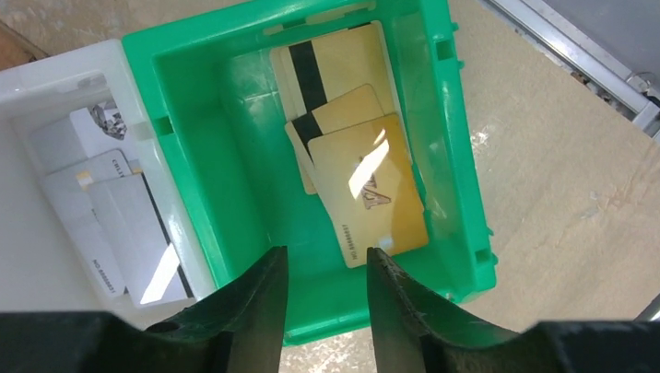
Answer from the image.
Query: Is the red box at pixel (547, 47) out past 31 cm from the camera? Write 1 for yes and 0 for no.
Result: not visible
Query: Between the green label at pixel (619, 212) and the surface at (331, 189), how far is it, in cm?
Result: no green label in this image
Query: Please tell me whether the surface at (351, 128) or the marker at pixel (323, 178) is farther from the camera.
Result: not in the image
